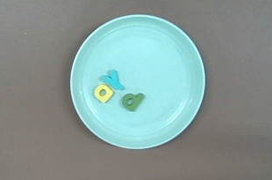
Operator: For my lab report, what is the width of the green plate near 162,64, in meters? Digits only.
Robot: 0.199
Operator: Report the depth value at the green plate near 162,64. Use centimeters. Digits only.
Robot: 51.6
